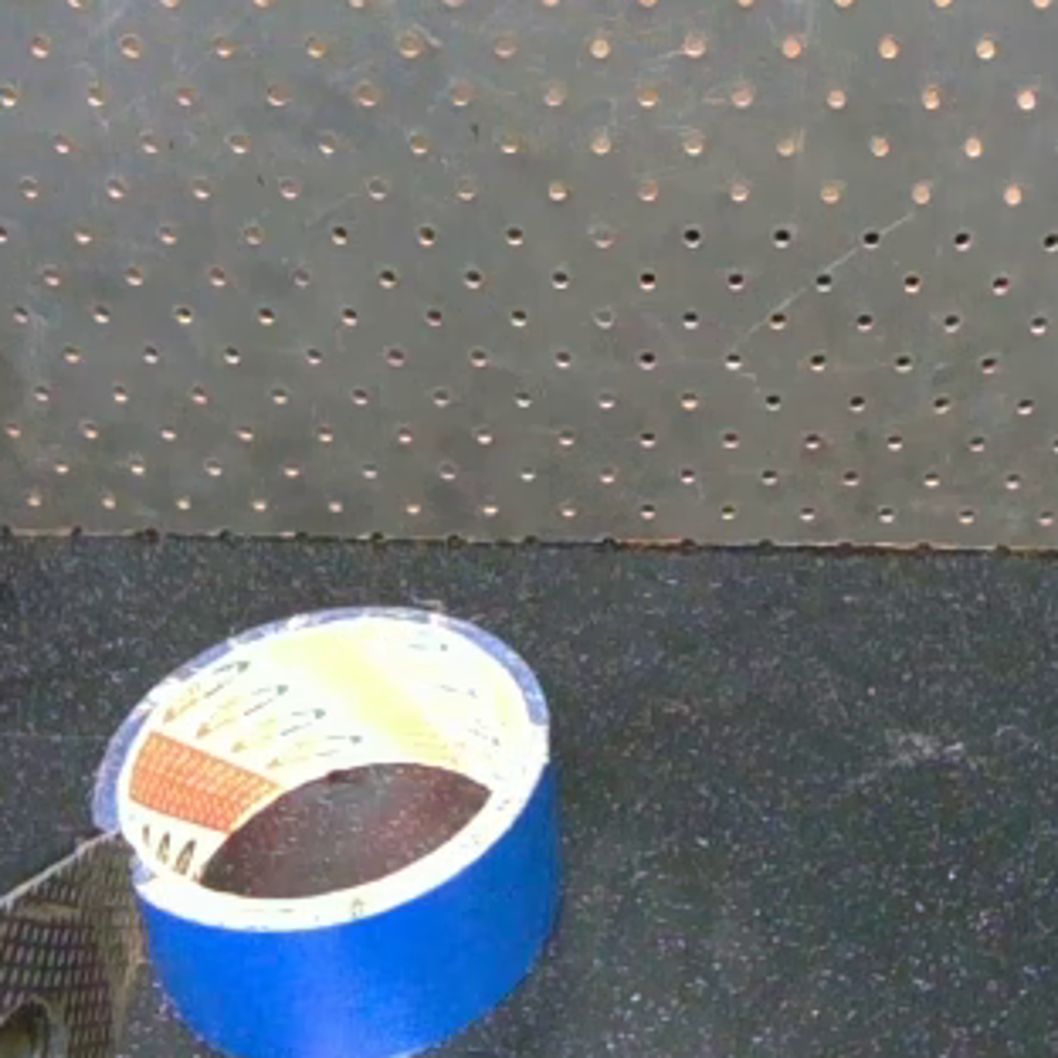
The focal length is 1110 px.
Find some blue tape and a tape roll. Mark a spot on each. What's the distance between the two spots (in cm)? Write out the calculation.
Blue tape: pixel (306, 995), depth ≈ 20.8 cm
Tape roll: pixel (354, 944), depth ≈ 20.2 cm
Gap in the image plane ≈ 1.6 cm
Depth gap = 20.8 − 20.2 = 0.6 cm
Total distance = √(gap in the image plane² + depth gap²) = √(1.6² + 0.6²) = 1.7 cm
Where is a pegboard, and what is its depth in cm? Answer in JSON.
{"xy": [954, 215], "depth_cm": 31.4}
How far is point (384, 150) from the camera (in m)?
0.315
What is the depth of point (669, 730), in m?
0.301
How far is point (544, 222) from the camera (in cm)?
32.2
